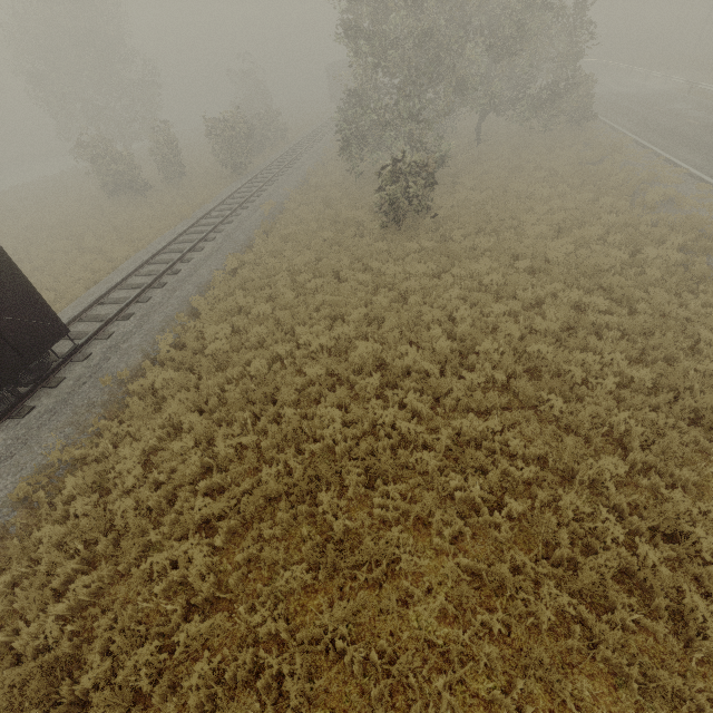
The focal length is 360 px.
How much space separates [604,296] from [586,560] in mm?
7899

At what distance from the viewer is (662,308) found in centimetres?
927

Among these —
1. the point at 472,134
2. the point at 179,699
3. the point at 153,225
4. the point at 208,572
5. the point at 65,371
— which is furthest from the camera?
the point at 472,134

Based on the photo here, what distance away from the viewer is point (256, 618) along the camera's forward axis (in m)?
5.27

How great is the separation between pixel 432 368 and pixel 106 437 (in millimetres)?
7981

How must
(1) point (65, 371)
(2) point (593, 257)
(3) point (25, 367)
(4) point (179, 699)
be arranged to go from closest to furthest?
1. (4) point (179, 699)
2. (3) point (25, 367)
3. (1) point (65, 371)
4. (2) point (593, 257)

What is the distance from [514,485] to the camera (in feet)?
21.5

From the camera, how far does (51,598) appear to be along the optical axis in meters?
5.92

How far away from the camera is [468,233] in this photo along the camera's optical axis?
1460 centimetres

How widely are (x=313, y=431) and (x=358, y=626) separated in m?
3.71

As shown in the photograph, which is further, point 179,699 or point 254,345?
point 254,345

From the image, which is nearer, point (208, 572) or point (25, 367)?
point (208, 572)

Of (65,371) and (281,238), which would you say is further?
(281,238)

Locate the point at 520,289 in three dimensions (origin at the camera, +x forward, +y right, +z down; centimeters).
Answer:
(1108, 511, -209)

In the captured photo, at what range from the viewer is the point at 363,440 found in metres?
7.75

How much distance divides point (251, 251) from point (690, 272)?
15285mm

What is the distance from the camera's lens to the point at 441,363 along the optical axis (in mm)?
8930

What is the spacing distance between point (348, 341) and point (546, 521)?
659 centimetres

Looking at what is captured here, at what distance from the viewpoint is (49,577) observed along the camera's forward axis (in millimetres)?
6207

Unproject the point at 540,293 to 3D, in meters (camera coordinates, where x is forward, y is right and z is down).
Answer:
(10.61, 5.49, -1.87)

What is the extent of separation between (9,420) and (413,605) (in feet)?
33.8

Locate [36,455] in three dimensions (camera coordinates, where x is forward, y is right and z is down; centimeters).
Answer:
(808, -726, 223)
